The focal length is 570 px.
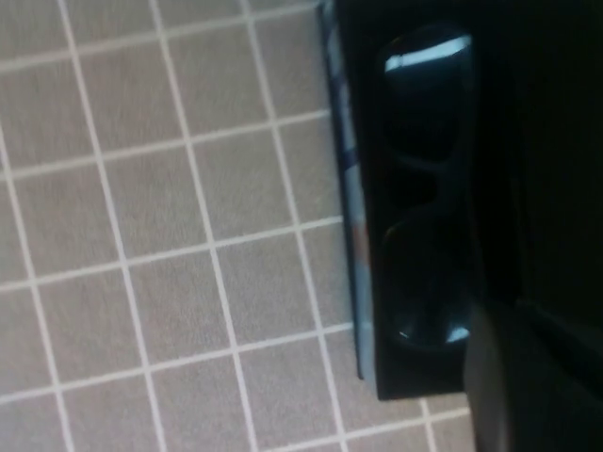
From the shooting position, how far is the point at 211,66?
253 millimetres

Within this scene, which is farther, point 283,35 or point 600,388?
point 283,35

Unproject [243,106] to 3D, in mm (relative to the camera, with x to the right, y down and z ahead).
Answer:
(-25, -59, 255)

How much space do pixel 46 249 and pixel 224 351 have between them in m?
0.089

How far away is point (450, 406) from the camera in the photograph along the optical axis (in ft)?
0.232

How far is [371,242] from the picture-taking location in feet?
0.734

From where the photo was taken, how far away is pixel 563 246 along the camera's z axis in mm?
227

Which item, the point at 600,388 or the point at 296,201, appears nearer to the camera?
the point at 600,388

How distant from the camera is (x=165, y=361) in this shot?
255 millimetres

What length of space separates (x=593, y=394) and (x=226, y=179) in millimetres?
184

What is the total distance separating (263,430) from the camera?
0.259 metres

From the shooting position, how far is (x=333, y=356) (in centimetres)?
26.0

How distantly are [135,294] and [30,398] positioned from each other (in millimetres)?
64

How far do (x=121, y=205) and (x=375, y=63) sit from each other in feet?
0.405

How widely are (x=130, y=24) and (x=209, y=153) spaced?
65 mm

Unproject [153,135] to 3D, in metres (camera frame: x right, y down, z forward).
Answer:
(-0.064, -0.045, 0.252)

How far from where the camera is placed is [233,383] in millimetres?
257

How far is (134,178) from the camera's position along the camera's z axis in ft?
0.825

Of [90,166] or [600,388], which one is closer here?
[600,388]

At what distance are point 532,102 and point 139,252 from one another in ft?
0.572

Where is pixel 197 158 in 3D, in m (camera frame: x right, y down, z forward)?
(-0.045, -0.035, 0.253)
